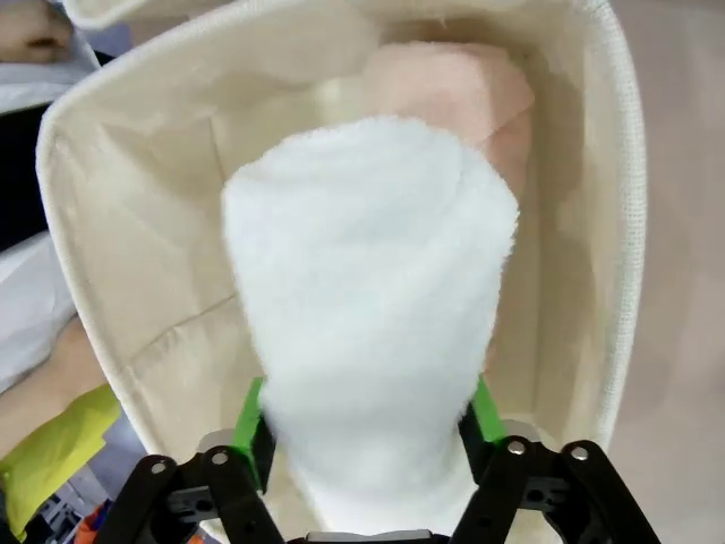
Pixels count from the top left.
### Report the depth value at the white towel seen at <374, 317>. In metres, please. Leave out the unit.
0.101

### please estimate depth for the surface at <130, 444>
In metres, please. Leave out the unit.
1.893

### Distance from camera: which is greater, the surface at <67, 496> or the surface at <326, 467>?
surface at <67, 496>

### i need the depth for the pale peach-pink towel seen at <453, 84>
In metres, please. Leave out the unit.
0.145

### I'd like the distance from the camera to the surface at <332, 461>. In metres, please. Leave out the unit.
0.124

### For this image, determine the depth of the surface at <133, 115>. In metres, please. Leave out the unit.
0.162

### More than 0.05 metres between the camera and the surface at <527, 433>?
Yes

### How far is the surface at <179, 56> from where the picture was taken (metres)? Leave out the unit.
0.115

